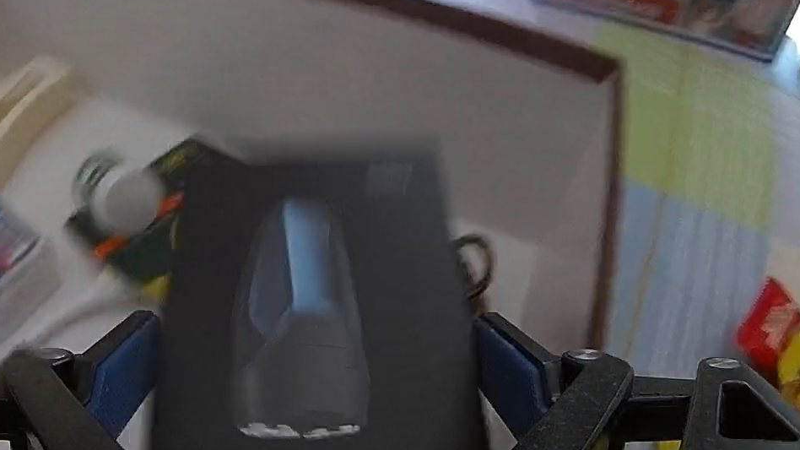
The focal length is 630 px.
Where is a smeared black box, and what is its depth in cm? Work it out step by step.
Pixel: (319, 312)
Opposite edges: (163, 333), (471, 325)
Apparent size = √((471 - 163)² + (333 - 325)²) = 308 px
Real size ≈ 6.5 cm
Depth = focal length × real size / apparent size = 630 × 6.5 / 308 = 13.3 cm
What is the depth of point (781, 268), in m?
0.291
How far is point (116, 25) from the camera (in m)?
0.312
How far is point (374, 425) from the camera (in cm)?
11.6
